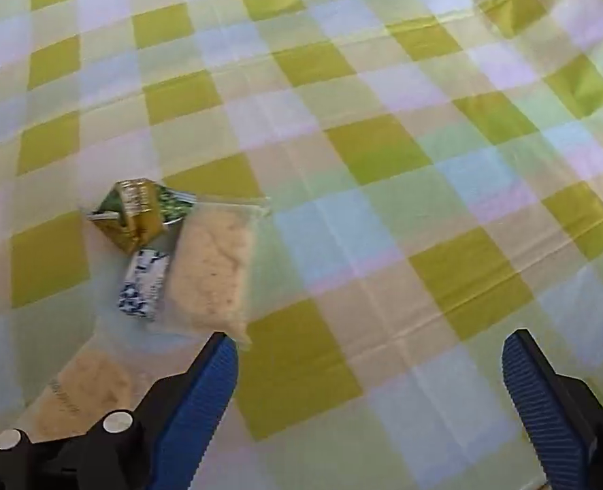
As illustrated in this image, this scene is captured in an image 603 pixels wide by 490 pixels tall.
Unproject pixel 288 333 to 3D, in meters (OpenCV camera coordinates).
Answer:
(-0.007, 0.043, 0.202)

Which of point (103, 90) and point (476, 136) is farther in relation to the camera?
point (103, 90)

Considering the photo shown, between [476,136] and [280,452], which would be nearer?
[280,452]

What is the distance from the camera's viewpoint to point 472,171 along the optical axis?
0.26 m

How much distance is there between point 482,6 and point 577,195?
23.7cm

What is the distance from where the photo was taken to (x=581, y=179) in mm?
263

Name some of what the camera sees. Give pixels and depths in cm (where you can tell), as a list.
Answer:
- small blue-and-white packet (143,292): 19.7 cm
- checked tablecloth (370,132): 28.1 cm
- clear cracker packet (214,271)
- green-and-yellow folded packet (135,214): 20.7 cm

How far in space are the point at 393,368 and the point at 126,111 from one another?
0.861 ft

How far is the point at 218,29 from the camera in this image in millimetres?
350

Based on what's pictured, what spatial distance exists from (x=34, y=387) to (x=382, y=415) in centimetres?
17.9

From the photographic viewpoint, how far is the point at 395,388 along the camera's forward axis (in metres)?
0.19

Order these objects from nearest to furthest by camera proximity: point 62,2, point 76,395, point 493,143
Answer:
1. point 76,395
2. point 493,143
3. point 62,2

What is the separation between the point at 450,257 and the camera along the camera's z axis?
0.742 ft

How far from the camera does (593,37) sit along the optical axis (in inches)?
11.52

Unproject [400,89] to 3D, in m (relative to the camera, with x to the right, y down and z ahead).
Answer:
(0.076, -0.124, 0.311)

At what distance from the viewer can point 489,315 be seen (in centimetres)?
20.6

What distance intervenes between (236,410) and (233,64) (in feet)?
0.88

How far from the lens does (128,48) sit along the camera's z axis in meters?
0.33
